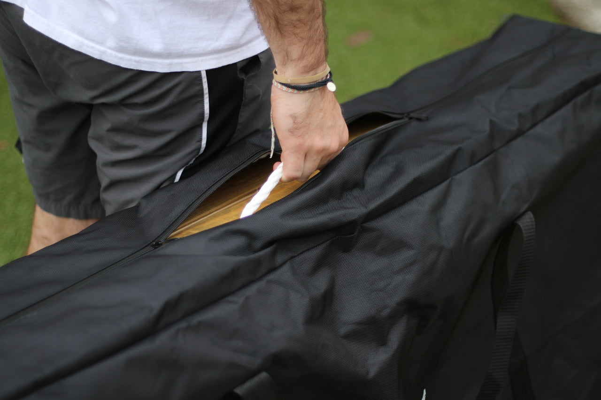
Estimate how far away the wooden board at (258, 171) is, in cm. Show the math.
Edges: (175, 230), (393, 120)
Physical size ≈ 25.4 cm
Size in pixels = √((393 − 175)² + (230 − 120)²) = 244 px
Focal length ≈ 2600 px
Depth = focal length × physical size ÷ size in pixels = 2600 × 25.4 ÷ 244 = 270.7 cm
